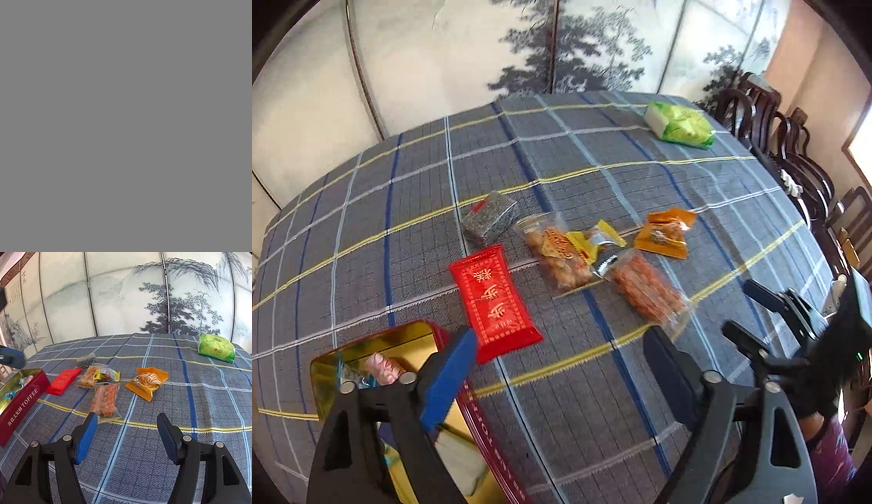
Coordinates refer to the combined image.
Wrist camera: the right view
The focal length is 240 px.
> Determine the distance from the red toffee tin near column 435, row 329 to the green pack near column 682, row 124.
497 mm.
> Check the length of the dark seed packet near column 488, row 221.
67 mm.
